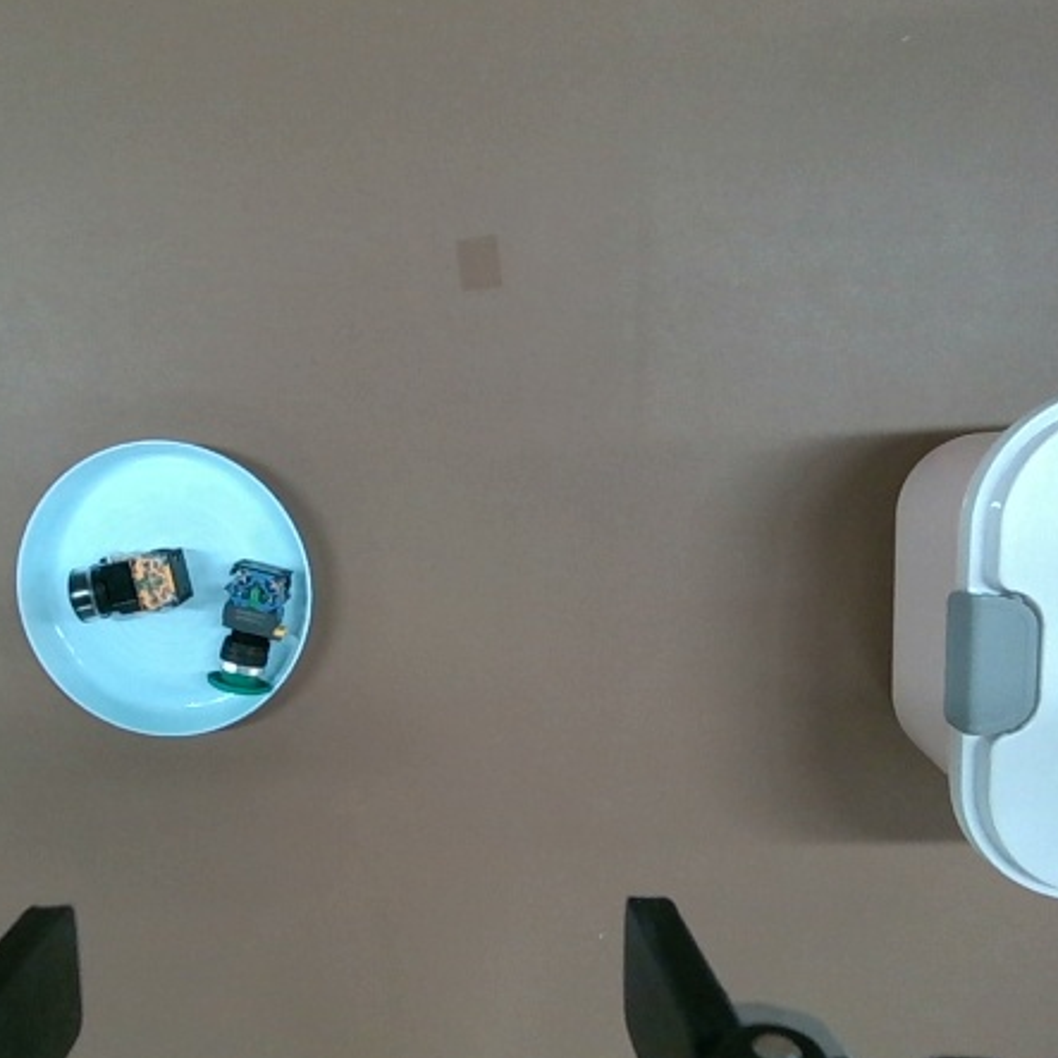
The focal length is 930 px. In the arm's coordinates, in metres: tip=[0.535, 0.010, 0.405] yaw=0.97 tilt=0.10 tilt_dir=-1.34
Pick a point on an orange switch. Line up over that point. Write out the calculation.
Orange switch: pixel (127, 588)
Where the gripper would land: (446, 559)
Gap right in the image ≈ -0.193 m
Gap up in the image ≈ -0.011 m
Image right, in the arm's axes = (cos(yaw), sin(yaw)) = (cos(0.97), sin(0.97)) = (0.565, 0.825)
Image up, in the arm's axes = (-sin(yaw), cos(yaw)) = (-0.825, 0.565)
Move = gap right × image right + gap up × image up = -0.193 × (0.565, 0.825) + (-0.011) × (-0.825, 0.565) = (-0.100, -0.165) m
Goal = tip + move = (0.535, 0.010) + (-0.100, -0.165) = (0.435, -0.155) m
Length of the move = √((-0.100)² + (-0.165)²) = 0.193 m
Lined up before moving (within 0.02 m)? 0.193 ≥ 0.02, so no
